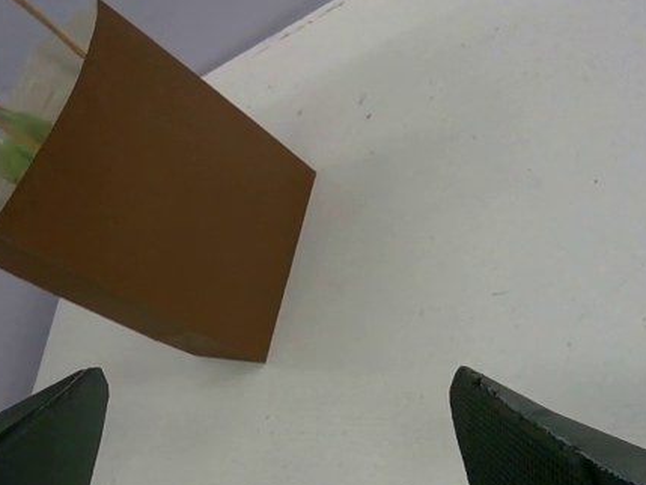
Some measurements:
camera depth of the spot at pixel 365,390 (cm): 47.1
camera depth of the spot at pixel 481,464 (cm): 12.5
camera depth of the spot at pixel 306,184 (cm): 61.0
camera depth of the spot at pixel 485,237 (cm): 46.5
camera depth of the spot at pixel 323,354 (cm): 51.5
camera depth of the spot at pixel 591,417 (cm): 36.2
distance between the spot at pixel 591,417 and the spot at pixel 323,354 (cm): 22.4
